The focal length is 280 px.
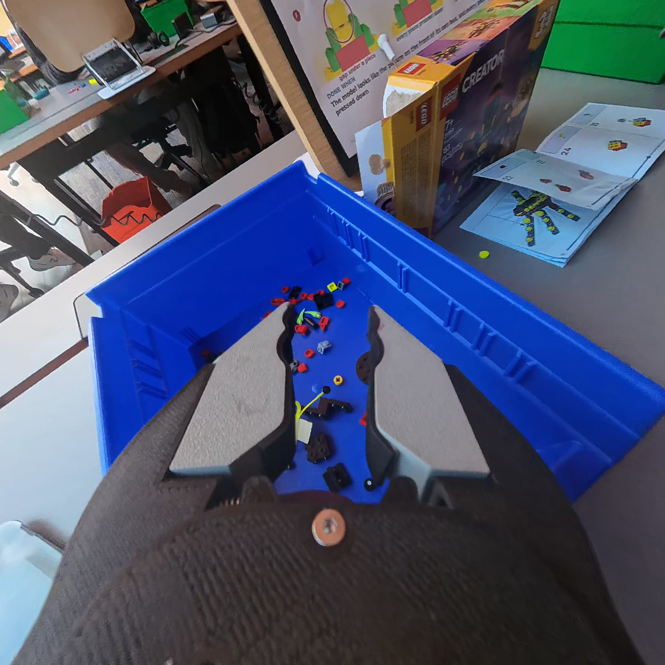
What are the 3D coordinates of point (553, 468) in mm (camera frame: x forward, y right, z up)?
(141, 112, -69)

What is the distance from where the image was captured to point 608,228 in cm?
25.7

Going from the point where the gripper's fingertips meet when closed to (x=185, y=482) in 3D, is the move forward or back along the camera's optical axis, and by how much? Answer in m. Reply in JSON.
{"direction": "back", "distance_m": 0.092}

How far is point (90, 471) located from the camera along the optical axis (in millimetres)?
258

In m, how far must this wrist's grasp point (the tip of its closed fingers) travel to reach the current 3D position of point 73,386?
0.35

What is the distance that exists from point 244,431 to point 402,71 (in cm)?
26.3

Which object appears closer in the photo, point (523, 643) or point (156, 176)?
point (523, 643)

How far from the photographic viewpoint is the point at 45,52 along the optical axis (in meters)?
0.97

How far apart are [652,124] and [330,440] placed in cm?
48.0

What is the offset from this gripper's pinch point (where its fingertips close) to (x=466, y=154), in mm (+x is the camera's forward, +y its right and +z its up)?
(102, 122, 147)

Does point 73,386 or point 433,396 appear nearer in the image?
point 433,396

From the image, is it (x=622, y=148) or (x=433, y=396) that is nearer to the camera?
(x=433, y=396)

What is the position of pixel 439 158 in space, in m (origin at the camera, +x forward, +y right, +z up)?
(0.230, 0.088, 0.143)

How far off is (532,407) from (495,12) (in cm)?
29.9

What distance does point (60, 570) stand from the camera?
48 mm

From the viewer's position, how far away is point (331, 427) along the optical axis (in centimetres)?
22.2

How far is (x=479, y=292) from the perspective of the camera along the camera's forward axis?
149 mm

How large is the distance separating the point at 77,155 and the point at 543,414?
176.4 cm

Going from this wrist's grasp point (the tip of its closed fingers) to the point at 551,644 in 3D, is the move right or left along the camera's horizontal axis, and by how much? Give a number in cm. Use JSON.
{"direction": "right", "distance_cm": 3.0}

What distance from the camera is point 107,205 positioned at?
5.592 feet

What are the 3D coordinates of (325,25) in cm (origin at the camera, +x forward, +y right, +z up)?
(22.9, -0.6, 25.2)

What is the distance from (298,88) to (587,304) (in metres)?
0.30

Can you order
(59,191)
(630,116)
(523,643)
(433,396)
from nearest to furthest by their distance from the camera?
(523,643) → (433,396) → (630,116) → (59,191)

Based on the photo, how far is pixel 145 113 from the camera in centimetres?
120.8

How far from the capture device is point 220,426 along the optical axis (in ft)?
0.24

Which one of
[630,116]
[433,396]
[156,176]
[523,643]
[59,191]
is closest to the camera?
[523,643]

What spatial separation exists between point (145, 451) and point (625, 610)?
23.8cm
